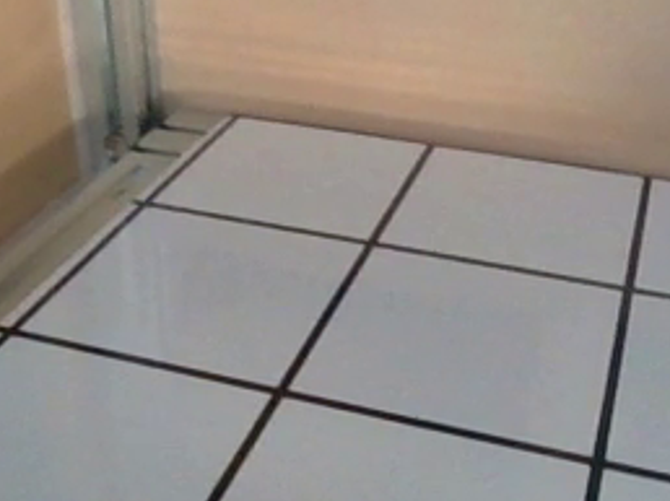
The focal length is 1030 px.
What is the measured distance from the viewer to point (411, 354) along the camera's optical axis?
0.345m

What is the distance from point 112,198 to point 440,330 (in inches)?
6.44

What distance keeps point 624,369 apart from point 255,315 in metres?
0.127

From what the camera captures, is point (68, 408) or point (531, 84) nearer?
point (68, 408)

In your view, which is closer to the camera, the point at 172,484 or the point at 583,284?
the point at 172,484

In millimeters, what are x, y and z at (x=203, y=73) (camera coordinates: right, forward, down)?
(-69, 547, -93)

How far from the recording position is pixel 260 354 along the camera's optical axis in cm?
34.3

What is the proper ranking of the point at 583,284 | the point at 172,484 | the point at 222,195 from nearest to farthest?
the point at 172,484, the point at 583,284, the point at 222,195

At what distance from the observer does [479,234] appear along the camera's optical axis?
1.360ft

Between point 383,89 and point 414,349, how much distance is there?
0.205 meters

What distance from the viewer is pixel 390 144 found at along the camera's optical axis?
1.604 feet

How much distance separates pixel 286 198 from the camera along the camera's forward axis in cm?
44.0

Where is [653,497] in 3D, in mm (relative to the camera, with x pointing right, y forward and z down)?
(90, 286, 70)

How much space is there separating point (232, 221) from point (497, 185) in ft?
0.391

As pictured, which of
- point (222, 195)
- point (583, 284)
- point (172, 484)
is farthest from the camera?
point (222, 195)

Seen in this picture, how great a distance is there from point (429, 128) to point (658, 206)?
12.6 cm

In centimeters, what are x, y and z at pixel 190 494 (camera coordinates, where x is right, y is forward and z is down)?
(-4.0, 28.5, 6.8)

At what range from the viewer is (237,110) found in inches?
21.63

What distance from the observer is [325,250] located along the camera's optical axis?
0.403 m

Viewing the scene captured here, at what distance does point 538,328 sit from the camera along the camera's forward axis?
0.358m

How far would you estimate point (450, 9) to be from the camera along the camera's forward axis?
1.606 ft

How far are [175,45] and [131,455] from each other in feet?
0.987
